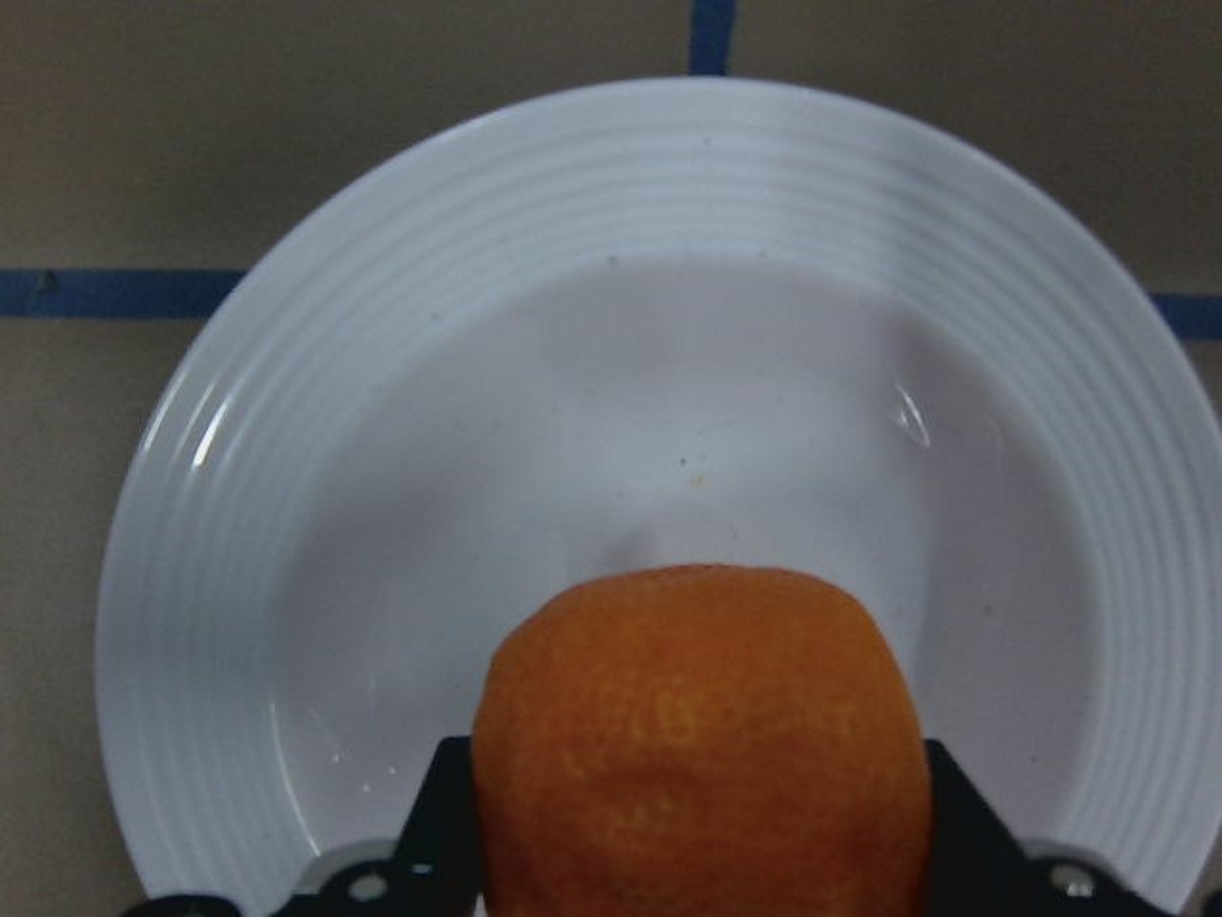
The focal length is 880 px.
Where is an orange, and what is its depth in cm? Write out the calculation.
Position in the image: (697, 746)
Edge pixels: (472, 741), (921, 741)
Span in pixels = 921 - 472 = 449 px
Physical span ≈ 7.4 cm
Distance from the camera = focal length × physical span / span in pixels = 880 × 7.4 / 449 = 14.5 cm
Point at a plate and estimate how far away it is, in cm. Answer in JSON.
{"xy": [646, 323], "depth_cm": 18.3}
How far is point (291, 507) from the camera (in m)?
0.178
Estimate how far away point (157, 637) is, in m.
0.175
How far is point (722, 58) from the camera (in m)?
0.198
